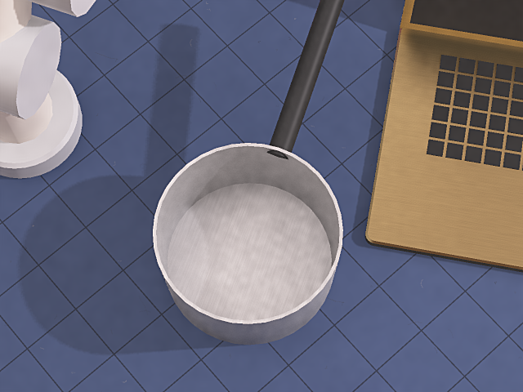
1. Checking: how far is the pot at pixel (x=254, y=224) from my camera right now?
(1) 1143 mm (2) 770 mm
(1)
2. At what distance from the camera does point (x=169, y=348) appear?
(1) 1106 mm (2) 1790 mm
(1)
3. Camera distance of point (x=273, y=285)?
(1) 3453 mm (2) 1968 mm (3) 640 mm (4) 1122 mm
(4)
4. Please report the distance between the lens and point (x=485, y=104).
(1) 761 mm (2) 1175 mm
(2)
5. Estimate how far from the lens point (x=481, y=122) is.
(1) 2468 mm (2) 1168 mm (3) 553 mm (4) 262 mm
(2)
